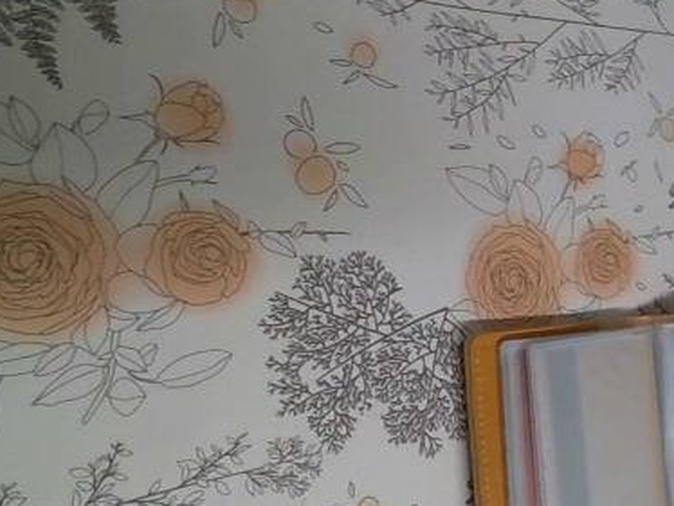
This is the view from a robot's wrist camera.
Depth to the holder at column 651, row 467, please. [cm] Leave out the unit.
24
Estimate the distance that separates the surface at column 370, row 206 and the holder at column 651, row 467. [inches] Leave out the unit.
5
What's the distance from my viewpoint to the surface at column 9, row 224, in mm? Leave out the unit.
184
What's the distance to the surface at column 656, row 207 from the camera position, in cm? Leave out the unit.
27
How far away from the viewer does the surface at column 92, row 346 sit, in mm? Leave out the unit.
187
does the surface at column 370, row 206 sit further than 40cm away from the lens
no
